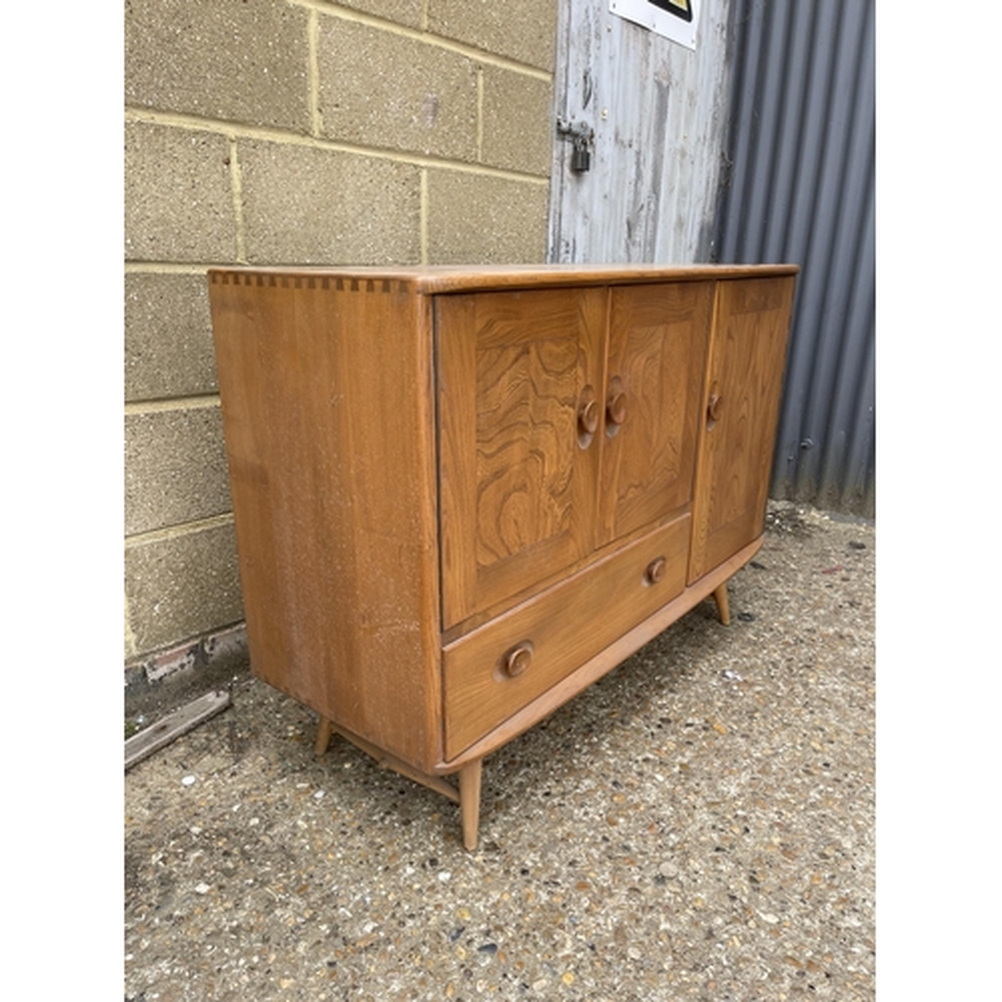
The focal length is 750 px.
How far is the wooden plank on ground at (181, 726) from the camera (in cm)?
158.5
